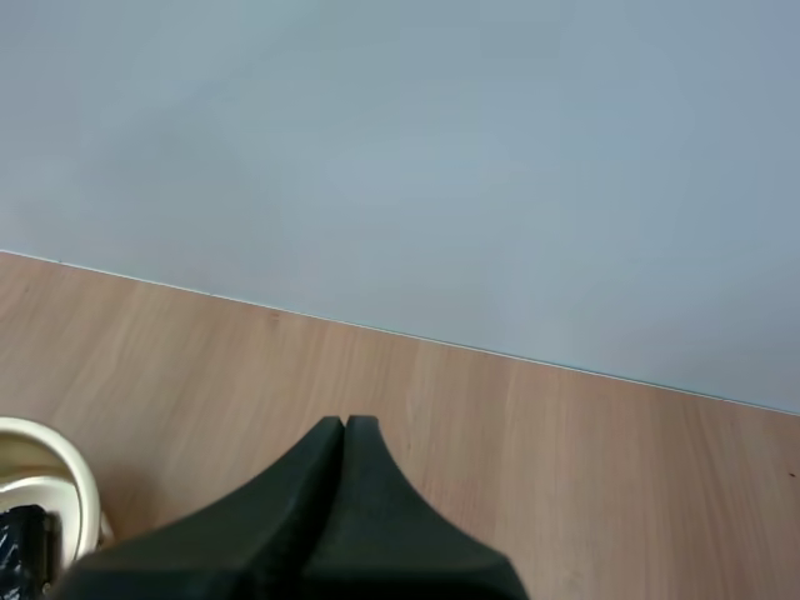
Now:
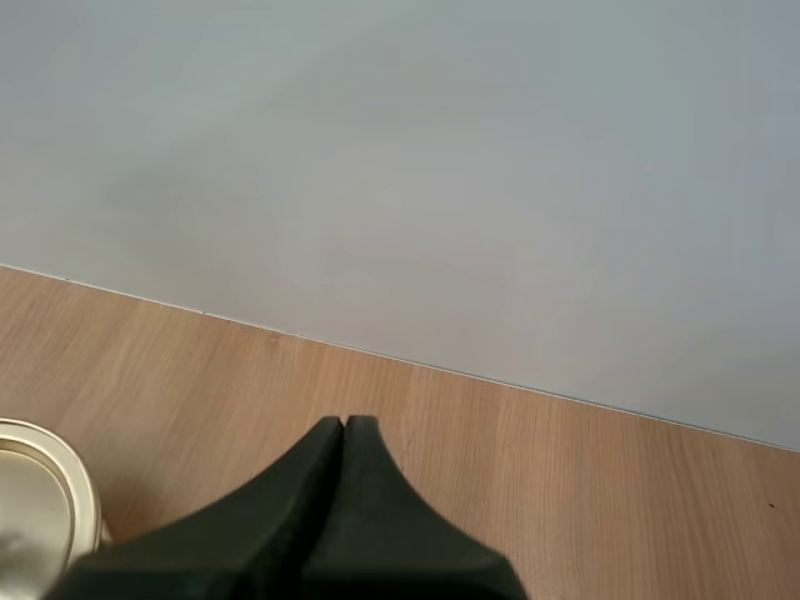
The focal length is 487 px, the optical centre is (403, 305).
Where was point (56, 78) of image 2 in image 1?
[23, 41]
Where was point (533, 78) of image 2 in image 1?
[537, 19]
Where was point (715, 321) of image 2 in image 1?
[735, 286]
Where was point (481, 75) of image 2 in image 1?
[480, 19]
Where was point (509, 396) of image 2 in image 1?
[518, 370]
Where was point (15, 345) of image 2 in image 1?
[11, 331]
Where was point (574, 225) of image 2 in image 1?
[584, 186]
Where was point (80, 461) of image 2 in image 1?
[77, 453]
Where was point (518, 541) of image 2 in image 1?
[529, 517]
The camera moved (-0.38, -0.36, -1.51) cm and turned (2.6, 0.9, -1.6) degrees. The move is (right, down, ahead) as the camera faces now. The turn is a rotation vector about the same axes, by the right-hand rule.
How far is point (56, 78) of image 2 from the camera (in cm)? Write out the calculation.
Same point in image 1: (23, 41)
Lens distortion: small
Without the rotation = (23, 41) rotated by (-2.6, -0.9, 1.6) degrees = (27, 56)
Disparity in x = 27 − 56 = -29 px
Pixels from centre = 27 − 403 = -376 px
Depth = (focal length × move right − pixels from centre × move ahead) ÷ disparity = (487 × (-0.38) − (-376) × (-1.51)) ÷ (-29) = (-185.06 − 567.76) ÷ (-29) = -752.82 ÷ (-29) = 26.0 cm
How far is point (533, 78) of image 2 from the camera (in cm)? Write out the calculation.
Same point in image 1: (537, 19)
Lens distortion: small
Without the rotation = (537, 19) rotated by (-2.6, -0.9, 1.6) degrees = (533, 53)
Disparity in y = 53 − 78 = -25 px
Pixels from centre = 53 − 305 = -252 px
Depth = (focal length × move down − pixels from centre × move ahead) ÷ disparity = (487 × (-0.36) − (-252) × (-1.51)) ÷ (-25) = (-175.32 − 380.52) ÷ (-25) = -555.84 ÷ (-25) = 22.2 cm
